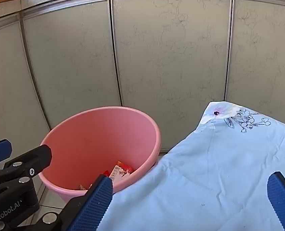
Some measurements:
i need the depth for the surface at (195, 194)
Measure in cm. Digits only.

24.5

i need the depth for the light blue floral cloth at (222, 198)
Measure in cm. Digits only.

23.2

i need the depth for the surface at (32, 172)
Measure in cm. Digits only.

13.3

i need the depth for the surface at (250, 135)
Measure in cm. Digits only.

31.4

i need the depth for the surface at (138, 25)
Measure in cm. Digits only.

63.9

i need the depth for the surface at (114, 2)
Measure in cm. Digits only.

60.2

